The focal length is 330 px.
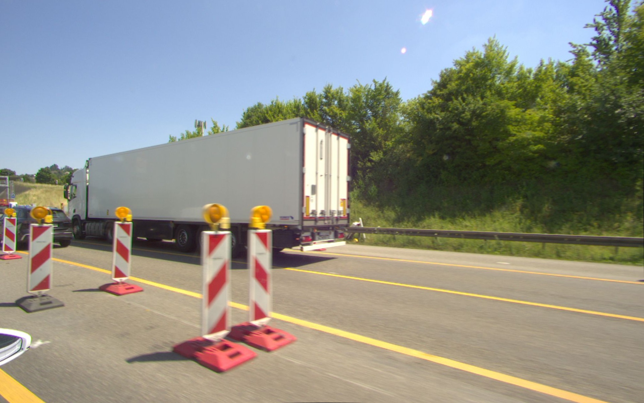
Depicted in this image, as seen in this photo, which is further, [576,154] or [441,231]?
[576,154]

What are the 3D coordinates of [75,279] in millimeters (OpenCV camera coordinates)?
(-5316, 1488, 7081)

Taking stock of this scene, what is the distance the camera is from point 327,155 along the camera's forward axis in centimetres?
908

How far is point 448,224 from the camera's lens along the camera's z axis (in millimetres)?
17179

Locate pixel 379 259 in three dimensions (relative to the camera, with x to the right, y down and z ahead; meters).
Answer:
(1.84, 1.62, 10.62)

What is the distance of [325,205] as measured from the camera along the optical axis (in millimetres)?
9059

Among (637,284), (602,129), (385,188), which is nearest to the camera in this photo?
(637,284)

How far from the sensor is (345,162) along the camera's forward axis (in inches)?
391

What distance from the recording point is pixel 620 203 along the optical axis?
14.1 m

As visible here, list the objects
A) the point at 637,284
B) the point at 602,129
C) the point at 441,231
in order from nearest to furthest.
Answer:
the point at 637,284, the point at 441,231, the point at 602,129

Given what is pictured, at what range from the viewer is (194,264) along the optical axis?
30.8 ft

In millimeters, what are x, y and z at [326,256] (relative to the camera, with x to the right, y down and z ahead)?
(143, 1637, 11540)

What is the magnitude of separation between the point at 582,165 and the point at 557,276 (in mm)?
11943

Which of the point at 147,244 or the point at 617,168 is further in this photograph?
the point at 617,168

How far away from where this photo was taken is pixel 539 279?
764cm

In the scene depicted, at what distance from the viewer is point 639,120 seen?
14600 mm

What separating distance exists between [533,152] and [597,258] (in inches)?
341

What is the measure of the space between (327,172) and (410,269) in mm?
3390

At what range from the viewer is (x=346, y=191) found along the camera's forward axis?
9965 mm

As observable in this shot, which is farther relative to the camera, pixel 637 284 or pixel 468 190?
pixel 468 190

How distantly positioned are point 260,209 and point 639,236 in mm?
13867

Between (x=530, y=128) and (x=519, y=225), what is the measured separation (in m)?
5.93

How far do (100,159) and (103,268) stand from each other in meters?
9.77
